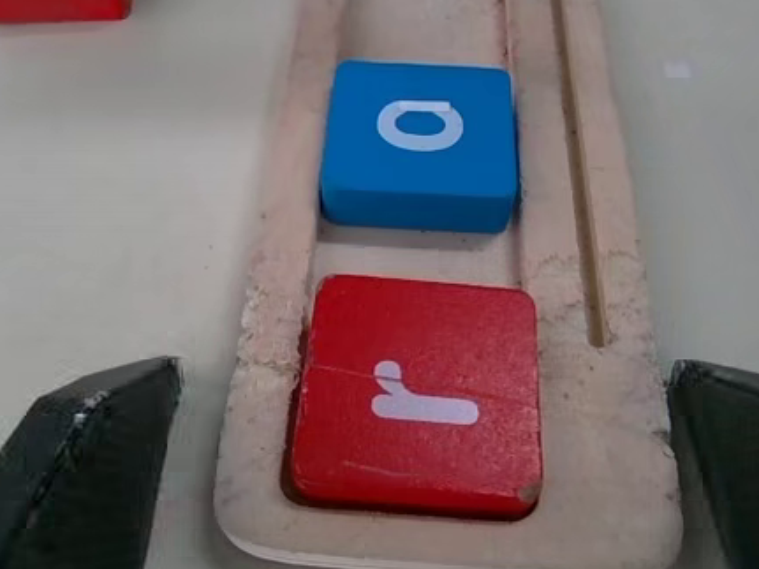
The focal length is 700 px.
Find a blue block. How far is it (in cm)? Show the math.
Pixel: (421, 141)
Edge pixels: (326, 141), (514, 151)
Size in pixels = √((514 - 326)² + (151 - 141)²) = 188 px
Real size ≈ 3.0 cm
Depth = focal length × real size / size in pixels = 700 × 3.0 / 188 = 11.2 cm
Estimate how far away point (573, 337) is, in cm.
9.8
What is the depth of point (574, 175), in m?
0.12
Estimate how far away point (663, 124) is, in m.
0.12
